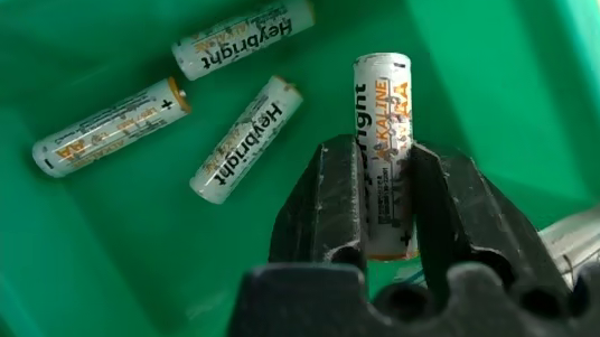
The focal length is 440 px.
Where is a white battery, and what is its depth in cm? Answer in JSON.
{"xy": [382, 153], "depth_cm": 10.0}
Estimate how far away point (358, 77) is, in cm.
10.7
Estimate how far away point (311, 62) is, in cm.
17.0
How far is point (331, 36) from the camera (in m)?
0.17
